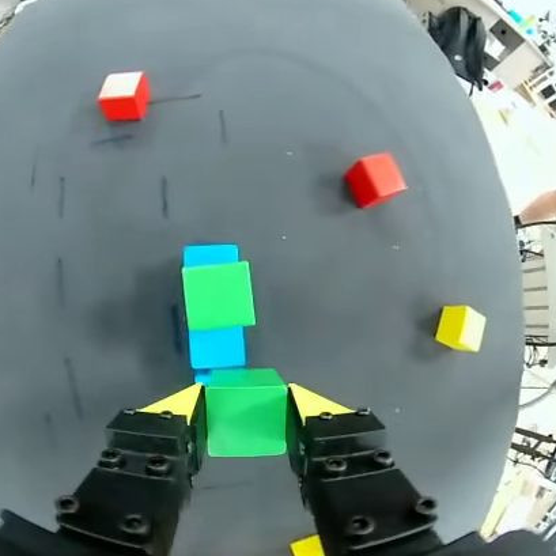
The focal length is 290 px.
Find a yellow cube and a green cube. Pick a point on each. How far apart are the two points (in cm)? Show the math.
Yellow cube: at (460, 326), depth ≈ 17.4 cm
Green cube: at (219, 297), depth ≈ 12.6 cm
Gap across the image ≈ 18.0 cm
Depth gap = 17.4 − 12.6 = 4.8 cm
Distance = √(gap across the image² + depth gap²) = √(18.0² + 4.8²) = 18.6 cm
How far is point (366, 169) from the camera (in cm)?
17.4
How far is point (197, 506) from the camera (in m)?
0.166
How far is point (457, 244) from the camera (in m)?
0.211
